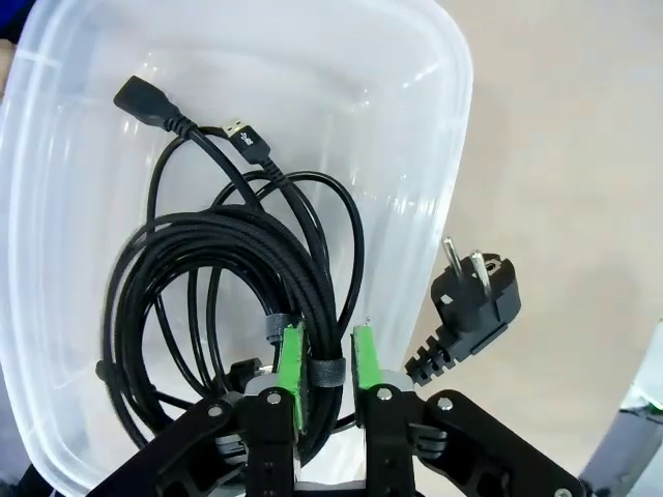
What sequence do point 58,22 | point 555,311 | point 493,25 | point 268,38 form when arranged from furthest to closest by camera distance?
point 555,311
point 493,25
point 268,38
point 58,22

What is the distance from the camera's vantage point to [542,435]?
1.081 feet

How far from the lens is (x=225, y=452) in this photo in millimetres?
94

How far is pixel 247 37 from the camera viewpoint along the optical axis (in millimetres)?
189

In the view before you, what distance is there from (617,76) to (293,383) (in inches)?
14.22

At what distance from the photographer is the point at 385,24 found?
0.137 metres

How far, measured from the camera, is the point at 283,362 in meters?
0.122

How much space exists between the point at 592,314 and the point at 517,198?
0.490 ft

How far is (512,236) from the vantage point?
0.889 feet

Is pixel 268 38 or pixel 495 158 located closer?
pixel 268 38

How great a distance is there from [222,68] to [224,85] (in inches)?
0.45

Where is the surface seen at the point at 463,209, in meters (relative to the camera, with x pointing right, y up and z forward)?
(0.098, 0.033, 0.264)

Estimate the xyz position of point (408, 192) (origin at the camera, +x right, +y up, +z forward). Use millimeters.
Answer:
(33, 27, 156)

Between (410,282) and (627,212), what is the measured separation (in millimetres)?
276

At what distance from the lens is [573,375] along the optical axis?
31.2cm

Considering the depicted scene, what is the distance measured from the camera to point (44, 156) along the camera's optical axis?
0.155m

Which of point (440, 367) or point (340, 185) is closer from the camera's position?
point (440, 367)

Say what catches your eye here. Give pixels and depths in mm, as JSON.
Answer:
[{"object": "two-pin power plug", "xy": [477, 295], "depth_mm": 137}, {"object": "box", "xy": [395, 62], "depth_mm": 172}]
